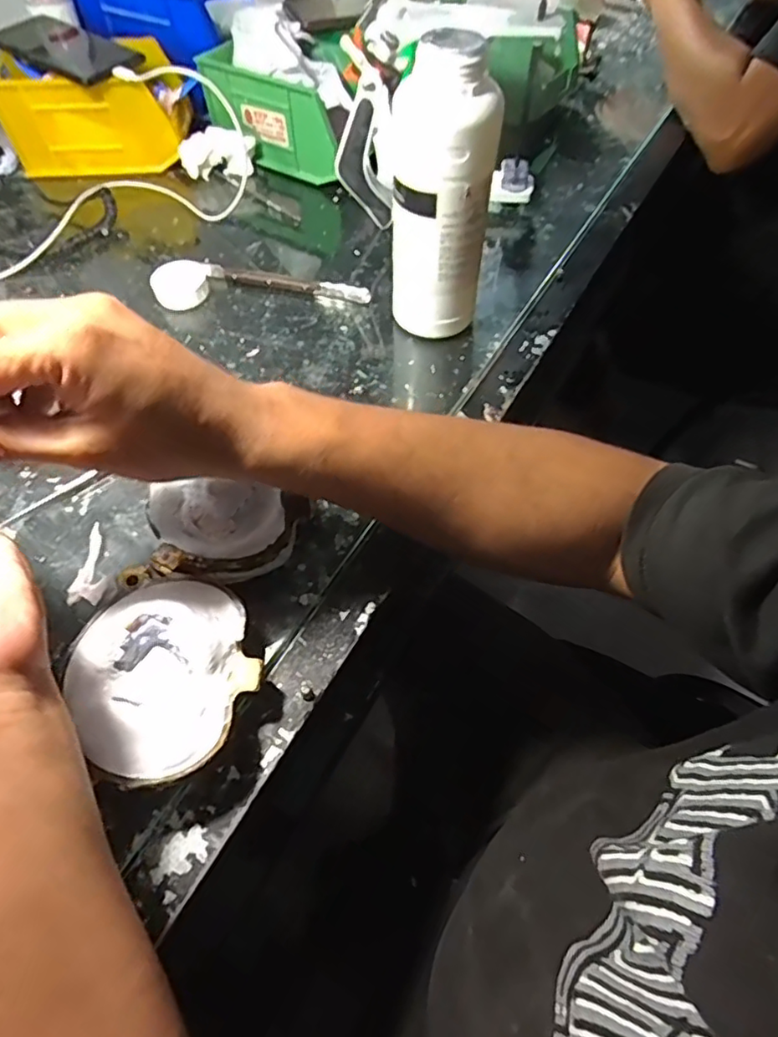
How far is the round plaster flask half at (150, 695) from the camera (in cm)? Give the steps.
Edge pixels: (163, 580), (163, 785)
Physical span: about 10.9 cm
Span in the image = 785 - 580 = 205 px
Focal length: about 580 px
Distance from the camera = focal length * physical span / span in the image = 580 * 10.9 / 205 = 30.8 cm
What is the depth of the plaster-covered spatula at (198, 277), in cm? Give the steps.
Edge pixels: (150, 288), (369, 289)
Physical span: about 19.2 cm
Span in the image = sqrt((369 - 150)^2 + (289 - 288)^2) = 219 px
Distance from the camera = focal length * physical span / span in the image = 580 * 19.2 / 219 = 50.8 cm
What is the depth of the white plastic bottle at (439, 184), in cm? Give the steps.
Edge pixels: (444, 28), (444, 339)
Physical span: about 22.1 cm
Span in the image = 339 - 28 = 311 px
Distance from the camera = focal length * physical span / span in the image = 580 * 22.1 / 311 = 41.2 cm
